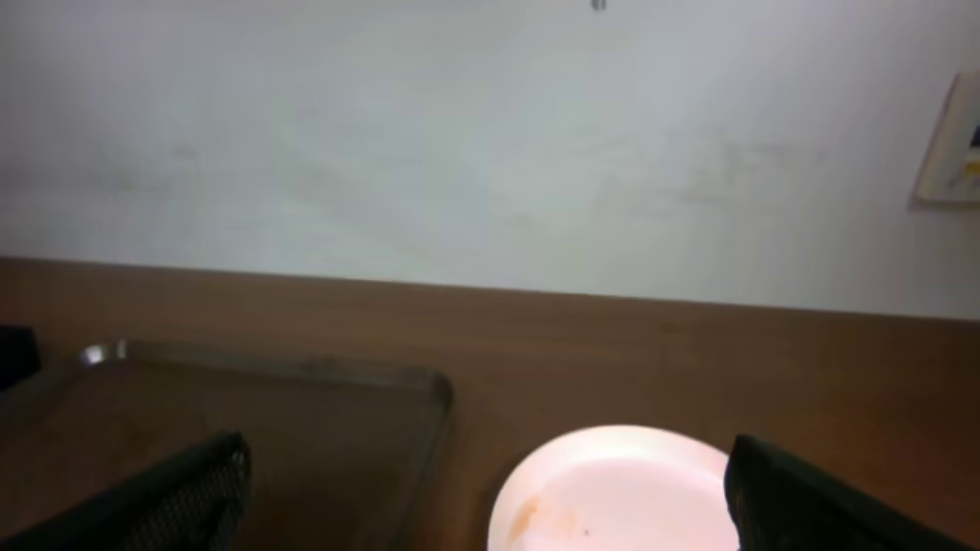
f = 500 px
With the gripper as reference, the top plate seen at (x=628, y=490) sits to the right.
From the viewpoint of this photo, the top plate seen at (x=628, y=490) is 33.7cm away.
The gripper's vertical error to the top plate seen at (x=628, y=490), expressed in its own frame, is 20.3cm down.
